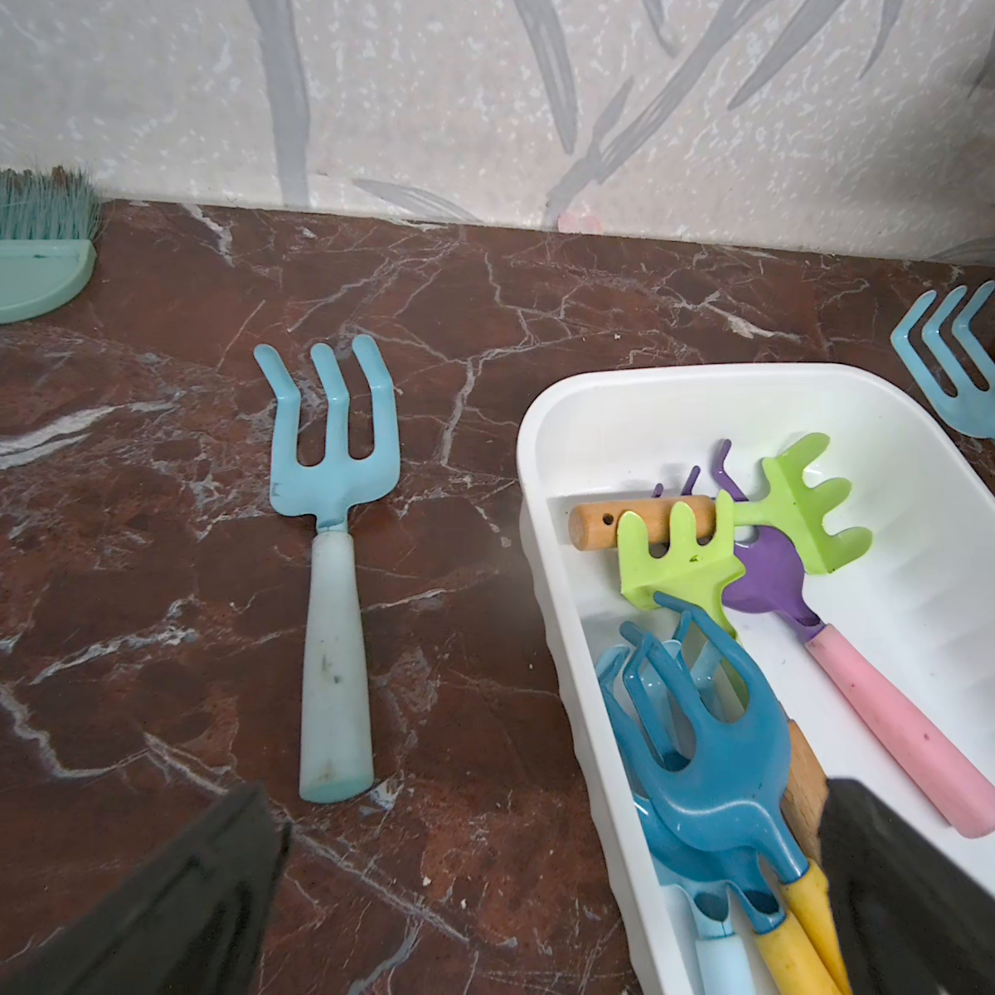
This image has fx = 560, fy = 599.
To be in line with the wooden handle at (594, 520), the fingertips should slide 1.0 in right.
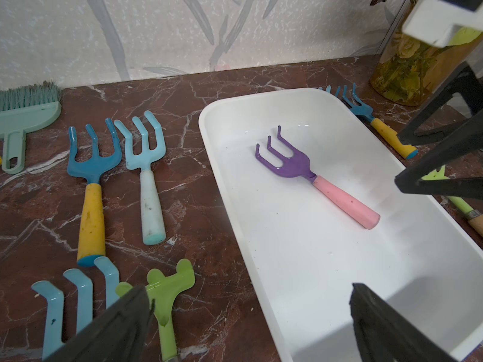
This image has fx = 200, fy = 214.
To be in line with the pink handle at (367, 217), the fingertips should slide 6.5 in right.
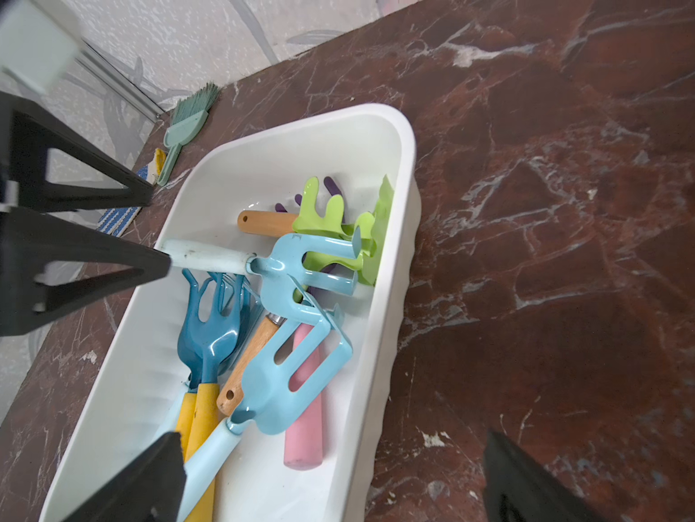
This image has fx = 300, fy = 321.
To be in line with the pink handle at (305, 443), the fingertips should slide 0.7 in left.
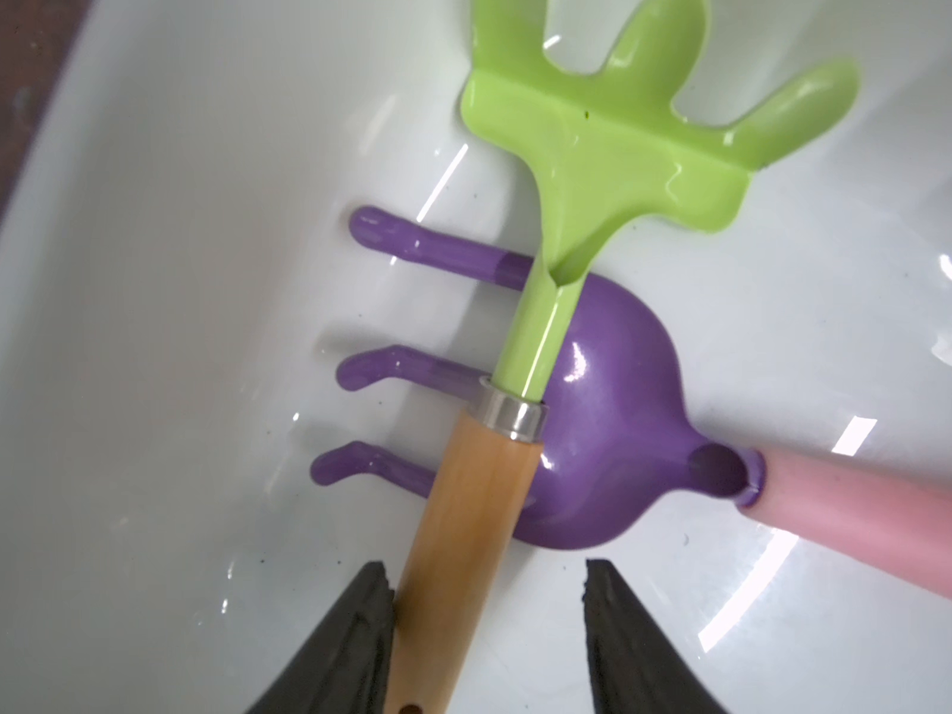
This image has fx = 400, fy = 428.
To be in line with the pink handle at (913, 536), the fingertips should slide 3.7 in right.
